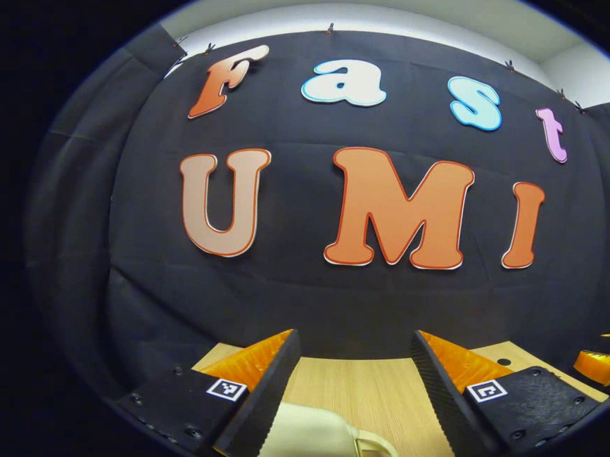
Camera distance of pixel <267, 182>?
53.9 cm.
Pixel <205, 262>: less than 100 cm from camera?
Yes.
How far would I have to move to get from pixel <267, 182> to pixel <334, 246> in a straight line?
24.1 cm.
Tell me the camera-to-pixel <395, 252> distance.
49.8 cm.
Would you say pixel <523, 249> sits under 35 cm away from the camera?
No.
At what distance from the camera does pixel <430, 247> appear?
48.3 cm.
